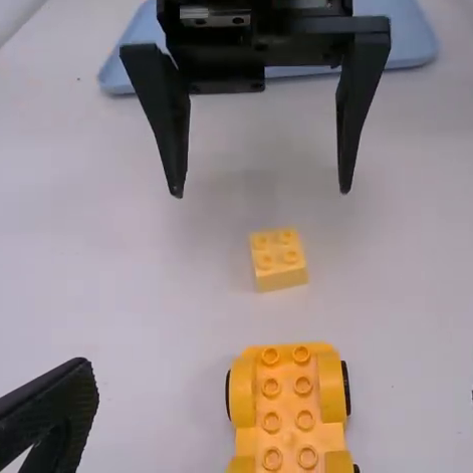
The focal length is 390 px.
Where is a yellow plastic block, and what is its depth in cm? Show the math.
Location: (277, 249)
Edge pixels: (274, 230), (283, 288)
Size in pixels = sqrt((283 - 274)^2 + (288 - 230)^2) = 59 px
Physical size ≈ 3.9 cm
Depth = focal length * physical size / size in pixels = 390 * 3.9 / 59 = 25.8 cm
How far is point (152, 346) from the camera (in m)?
0.242
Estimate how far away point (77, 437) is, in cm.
8.7
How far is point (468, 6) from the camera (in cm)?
49.8
